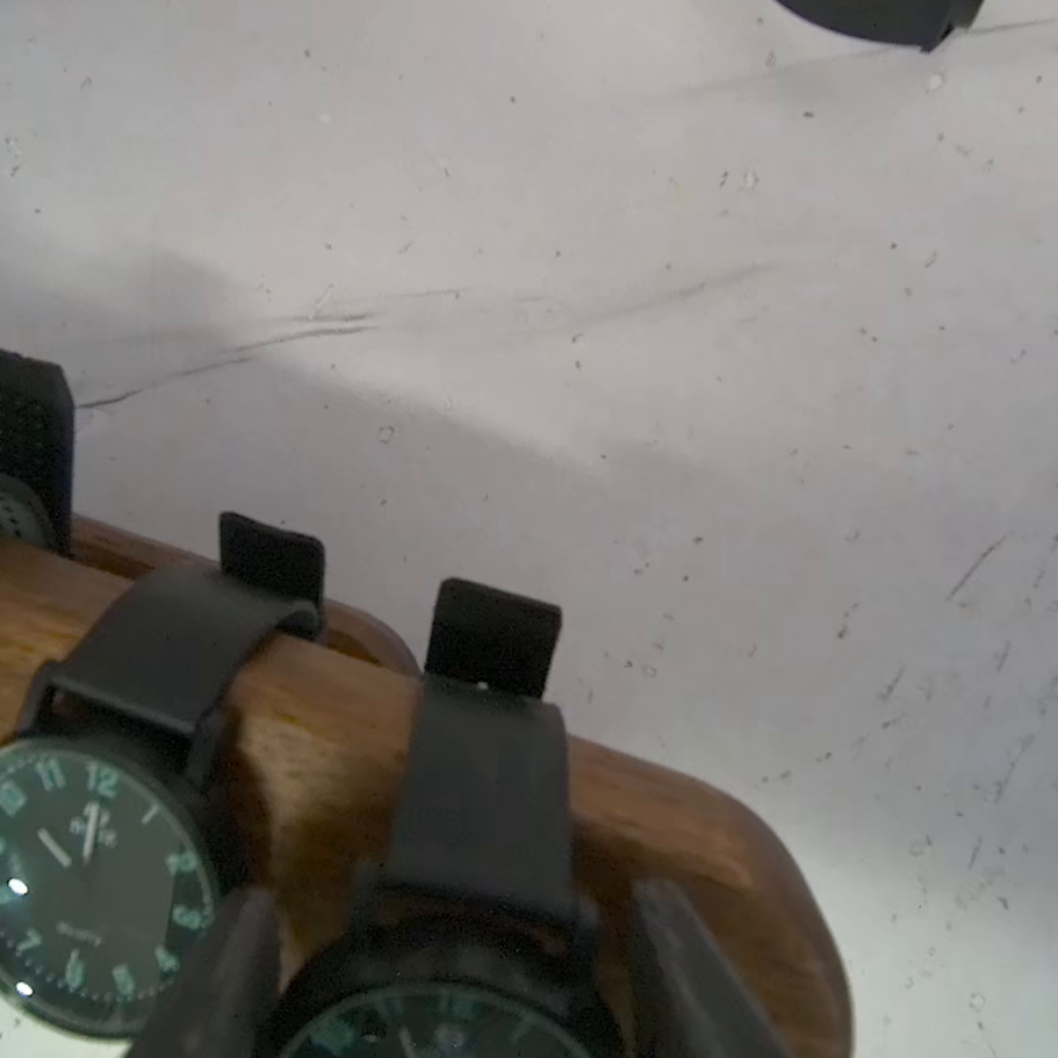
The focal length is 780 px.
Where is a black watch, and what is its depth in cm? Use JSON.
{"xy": [85, 846], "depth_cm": 9.6}
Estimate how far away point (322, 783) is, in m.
0.101
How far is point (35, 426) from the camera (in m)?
0.139
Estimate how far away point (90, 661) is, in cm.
9.9
